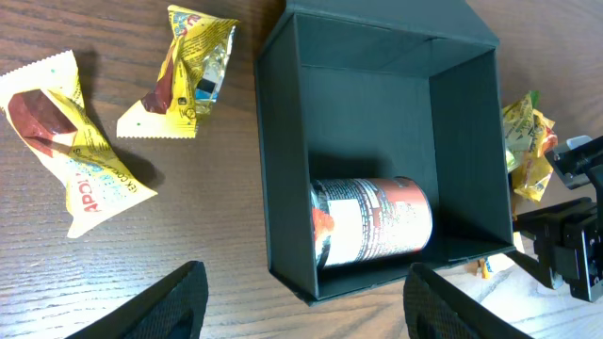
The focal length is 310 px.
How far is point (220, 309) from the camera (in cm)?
23.5
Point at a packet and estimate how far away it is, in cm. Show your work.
Location: (40, 90)
Edge pixels: (30, 65), (112, 215)
Size in pixels = √((112 - 30)² + (215 - 65)²) = 171 px
Real size ≈ 10.2 cm
Depth = focal length · real size / size in pixels = 310 · 10.2 / 171 = 18.5 cm
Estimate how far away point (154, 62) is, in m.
0.230
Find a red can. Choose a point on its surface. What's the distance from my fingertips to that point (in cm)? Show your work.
Where the fingertips would meet: pixel (301, 278), depth ≈ 9.5 cm
Red can: pixel (371, 212), depth ≈ 21.5 cm
Forward = object depth - fingertip depth = 21.5 - 9.5 = 12.0 cm
Right of the fingertips ≈ 4.8 cm
Down from the fingertips ≈ -0.4 cm
Total distance = √(forward² + right² + down²) = √(12.0² + 4.8² + (-0.4)²) = 12.9 cm
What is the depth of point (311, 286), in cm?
18.7
